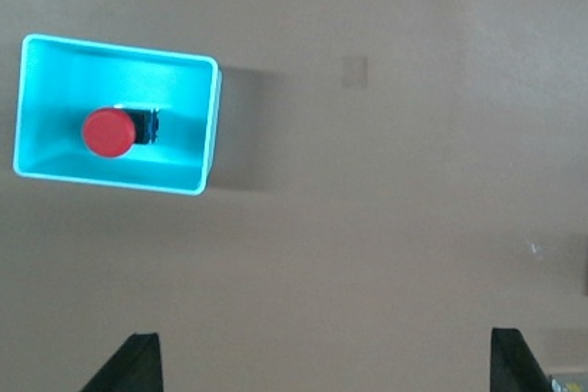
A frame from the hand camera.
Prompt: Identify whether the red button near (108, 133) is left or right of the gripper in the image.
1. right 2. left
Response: 2

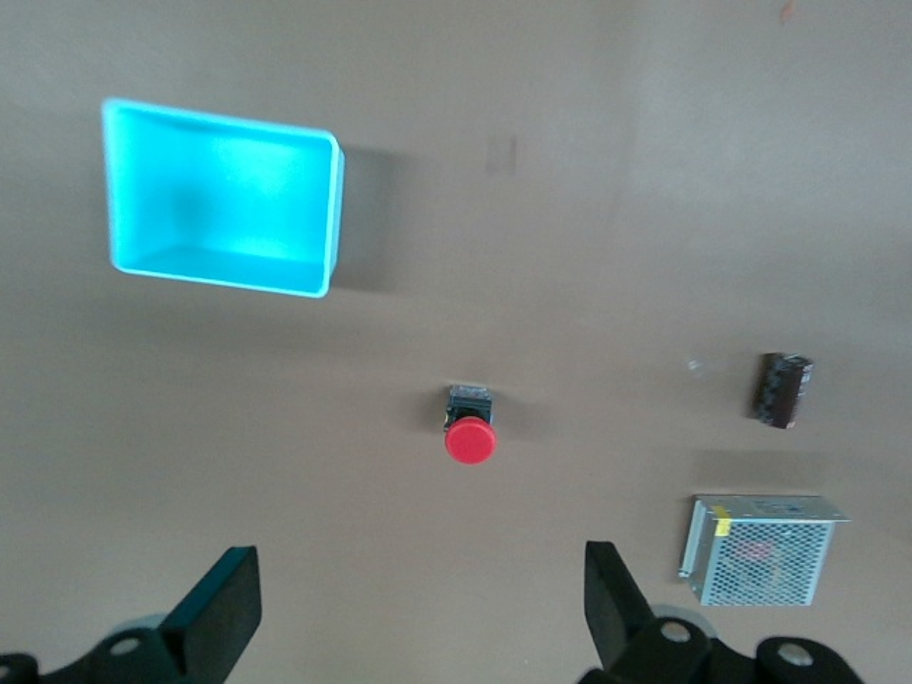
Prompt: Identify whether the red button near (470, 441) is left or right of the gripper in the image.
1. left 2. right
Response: 2

